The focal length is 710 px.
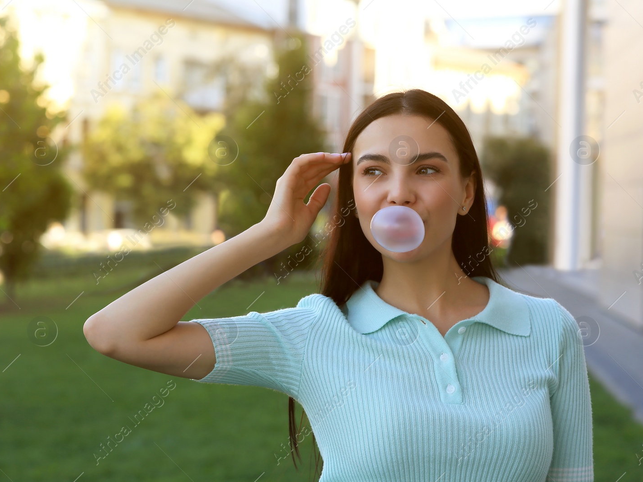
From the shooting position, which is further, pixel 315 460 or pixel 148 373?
pixel 148 373

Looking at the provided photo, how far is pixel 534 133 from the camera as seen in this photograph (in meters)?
17.2

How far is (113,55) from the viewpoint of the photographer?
26.3 metres

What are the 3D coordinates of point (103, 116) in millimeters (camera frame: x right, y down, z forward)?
(-7619, -4363, 24807)

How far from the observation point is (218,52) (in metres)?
27.2

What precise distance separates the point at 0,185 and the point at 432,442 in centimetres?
674

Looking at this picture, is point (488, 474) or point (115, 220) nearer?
point (488, 474)

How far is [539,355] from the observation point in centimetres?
172

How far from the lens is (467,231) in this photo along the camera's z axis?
78.1 inches

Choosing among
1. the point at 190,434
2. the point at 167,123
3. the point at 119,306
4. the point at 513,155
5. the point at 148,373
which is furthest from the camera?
the point at 167,123

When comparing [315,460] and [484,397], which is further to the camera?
[315,460]

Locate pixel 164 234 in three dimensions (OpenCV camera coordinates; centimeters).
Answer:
(-633, -25, 2859)

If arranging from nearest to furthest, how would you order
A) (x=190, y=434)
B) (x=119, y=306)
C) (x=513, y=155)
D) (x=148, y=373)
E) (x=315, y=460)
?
(x=119, y=306) → (x=315, y=460) → (x=190, y=434) → (x=148, y=373) → (x=513, y=155)

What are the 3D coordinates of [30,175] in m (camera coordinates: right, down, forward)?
(-3.15, -0.71, 7.67)

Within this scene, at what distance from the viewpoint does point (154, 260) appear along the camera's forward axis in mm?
17471

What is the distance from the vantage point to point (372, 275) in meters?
1.95

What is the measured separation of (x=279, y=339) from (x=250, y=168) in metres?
13.6

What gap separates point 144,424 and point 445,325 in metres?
5.03

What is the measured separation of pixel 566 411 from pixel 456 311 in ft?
1.15

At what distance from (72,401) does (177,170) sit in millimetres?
18978

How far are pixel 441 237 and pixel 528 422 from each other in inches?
18.2

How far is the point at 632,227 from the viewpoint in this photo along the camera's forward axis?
830 centimetres

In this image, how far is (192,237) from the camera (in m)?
27.9
